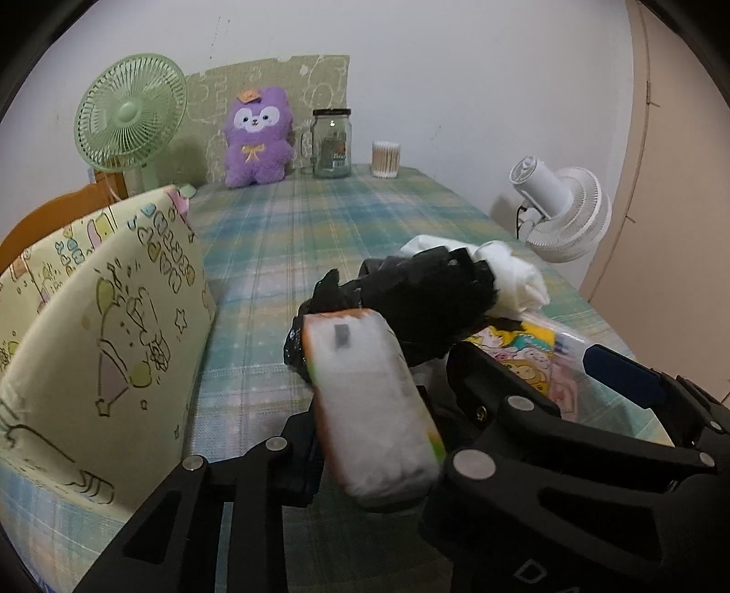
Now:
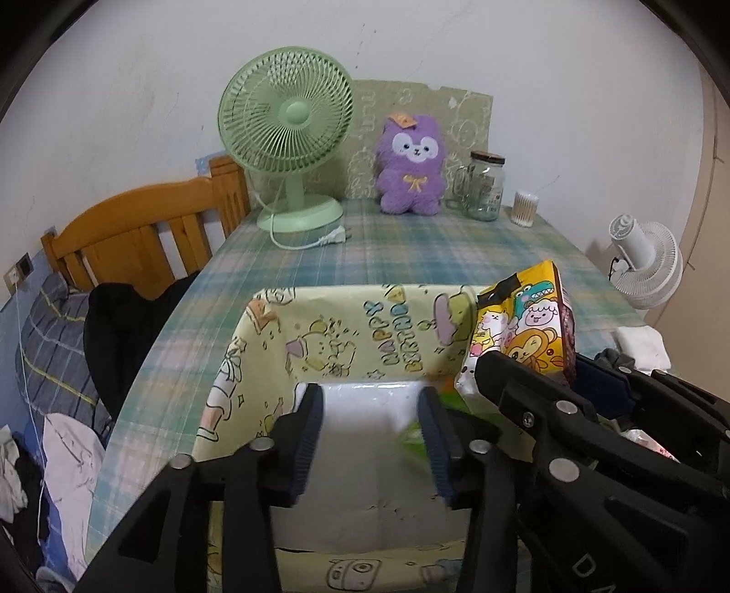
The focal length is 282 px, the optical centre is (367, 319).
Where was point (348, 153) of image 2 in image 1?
[204, 139]
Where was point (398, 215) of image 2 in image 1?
[240, 188]
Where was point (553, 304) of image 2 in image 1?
moved
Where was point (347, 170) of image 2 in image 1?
[205, 156]
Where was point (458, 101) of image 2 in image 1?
[310, 67]
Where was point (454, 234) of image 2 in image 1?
[283, 193]
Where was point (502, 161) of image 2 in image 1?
[344, 111]
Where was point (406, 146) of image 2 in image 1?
[246, 119]
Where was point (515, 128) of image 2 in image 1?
[378, 83]
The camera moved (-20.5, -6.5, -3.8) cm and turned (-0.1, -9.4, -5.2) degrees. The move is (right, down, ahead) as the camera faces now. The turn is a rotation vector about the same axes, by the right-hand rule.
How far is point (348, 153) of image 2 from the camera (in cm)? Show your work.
Same point in image 1: (204, 139)
Lens distortion: too large to triangulate
Depth ~ 54.1 cm
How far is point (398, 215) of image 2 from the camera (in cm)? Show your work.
Same point in image 1: (240, 188)
Lens distortion: too large to triangulate
Depth ~ 53.2 cm
